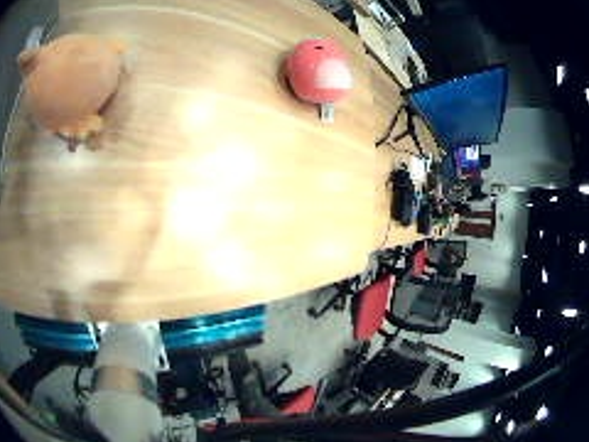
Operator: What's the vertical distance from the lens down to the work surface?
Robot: It's 25.2 centimetres up.
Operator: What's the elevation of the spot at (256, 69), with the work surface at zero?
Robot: Its height is 0.0 centimetres.
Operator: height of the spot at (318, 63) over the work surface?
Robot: It's 7.7 centimetres up.
